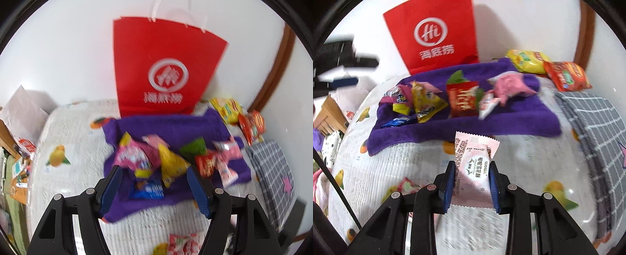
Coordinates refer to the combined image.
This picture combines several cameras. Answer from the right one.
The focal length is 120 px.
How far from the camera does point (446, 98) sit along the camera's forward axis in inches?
10.23

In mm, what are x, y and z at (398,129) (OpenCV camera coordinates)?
(-127, -7, 181)

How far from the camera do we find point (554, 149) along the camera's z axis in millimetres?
168

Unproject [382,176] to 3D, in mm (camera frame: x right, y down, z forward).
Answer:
(-165, 79, 168)

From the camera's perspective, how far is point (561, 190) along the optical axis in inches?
5.02

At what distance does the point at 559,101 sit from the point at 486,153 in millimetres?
234

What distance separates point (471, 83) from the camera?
0.652ft

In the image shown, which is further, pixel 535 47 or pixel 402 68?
pixel 402 68

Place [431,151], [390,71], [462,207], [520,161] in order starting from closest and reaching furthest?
[462,207] → [520,161] → [431,151] → [390,71]

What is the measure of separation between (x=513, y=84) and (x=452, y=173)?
17.5 cm

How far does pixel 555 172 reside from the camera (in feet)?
0.476

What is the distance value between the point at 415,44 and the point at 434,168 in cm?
31.2

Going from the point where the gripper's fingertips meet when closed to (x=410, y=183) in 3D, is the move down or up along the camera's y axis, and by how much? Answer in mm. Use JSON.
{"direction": "down", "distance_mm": 37}

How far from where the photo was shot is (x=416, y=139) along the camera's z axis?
7.59 inches

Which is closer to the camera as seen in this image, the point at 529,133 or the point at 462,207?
the point at 462,207

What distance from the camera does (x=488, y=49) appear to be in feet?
1.184

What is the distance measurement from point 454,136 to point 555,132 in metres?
0.175

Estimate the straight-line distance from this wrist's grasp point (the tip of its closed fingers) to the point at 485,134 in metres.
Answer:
0.073

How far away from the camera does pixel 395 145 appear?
0.202 m

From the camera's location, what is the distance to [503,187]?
7.5 centimetres

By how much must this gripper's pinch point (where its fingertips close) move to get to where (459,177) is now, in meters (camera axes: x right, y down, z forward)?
(-0.012, 0.002, -0.030)

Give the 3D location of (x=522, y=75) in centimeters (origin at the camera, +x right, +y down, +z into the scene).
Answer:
(11.3, -12.7, 22.7)

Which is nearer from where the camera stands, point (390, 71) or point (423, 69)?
point (423, 69)

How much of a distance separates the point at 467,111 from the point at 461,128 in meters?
0.035

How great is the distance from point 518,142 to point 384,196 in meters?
0.246

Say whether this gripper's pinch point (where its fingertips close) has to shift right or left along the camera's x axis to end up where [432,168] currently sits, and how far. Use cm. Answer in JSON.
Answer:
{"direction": "left", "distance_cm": 6.1}

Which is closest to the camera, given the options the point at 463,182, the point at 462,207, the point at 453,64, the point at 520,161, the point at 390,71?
the point at 463,182
